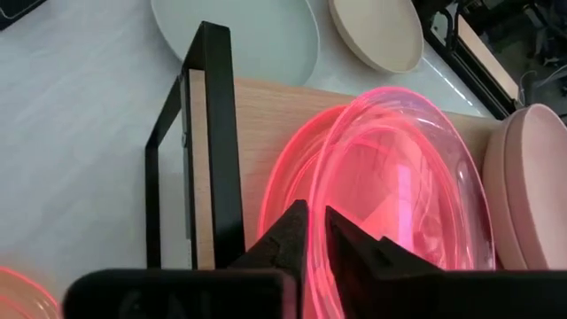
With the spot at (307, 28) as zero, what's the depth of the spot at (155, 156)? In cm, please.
Approximately -11.6 centimeters
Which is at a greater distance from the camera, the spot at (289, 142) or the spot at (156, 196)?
The spot at (156, 196)
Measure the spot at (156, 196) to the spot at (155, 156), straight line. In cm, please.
Approximately 3.5 centimeters
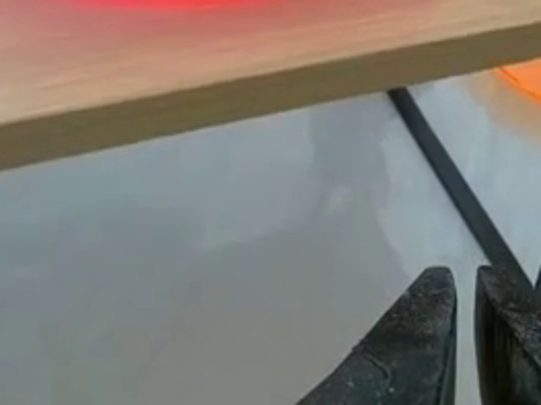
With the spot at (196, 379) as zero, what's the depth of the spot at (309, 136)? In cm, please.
Approximately 8.9 centimeters
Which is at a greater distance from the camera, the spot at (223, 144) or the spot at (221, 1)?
The spot at (223, 144)
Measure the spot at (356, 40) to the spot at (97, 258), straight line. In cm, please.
Approximately 19.1 centimeters
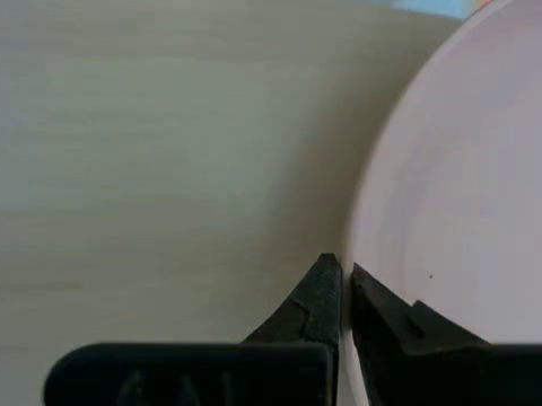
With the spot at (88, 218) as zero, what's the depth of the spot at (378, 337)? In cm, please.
Approximately -3.1 centimeters
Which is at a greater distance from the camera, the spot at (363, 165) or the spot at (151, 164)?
The spot at (363, 165)
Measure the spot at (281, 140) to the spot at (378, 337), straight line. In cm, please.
Approximately 6.9 centimeters
